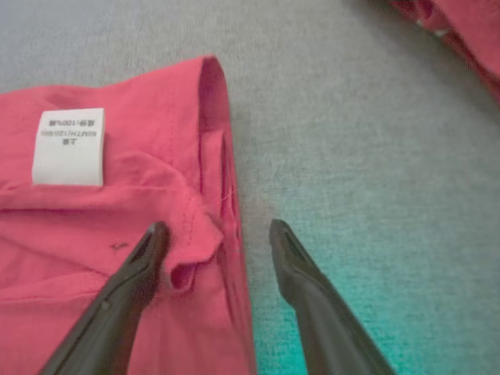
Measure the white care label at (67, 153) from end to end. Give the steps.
Actual span ≈ 3.0 cm
Endpoints: (67, 184), (69, 109)
Span in the image = √((69 - 67)² + (184 - 109)²) = 75 px
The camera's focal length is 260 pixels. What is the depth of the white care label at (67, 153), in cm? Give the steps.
Distance = focal length × actual span / span in the image = 260 × 3.0 / 75 = 10.4 cm
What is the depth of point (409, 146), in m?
0.109
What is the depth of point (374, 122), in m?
0.116
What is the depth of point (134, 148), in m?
0.104
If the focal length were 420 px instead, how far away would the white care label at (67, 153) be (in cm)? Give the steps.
Distance = focal length × actual span / span in the image = 420 × 3.0 / 75 = 16.8 cm
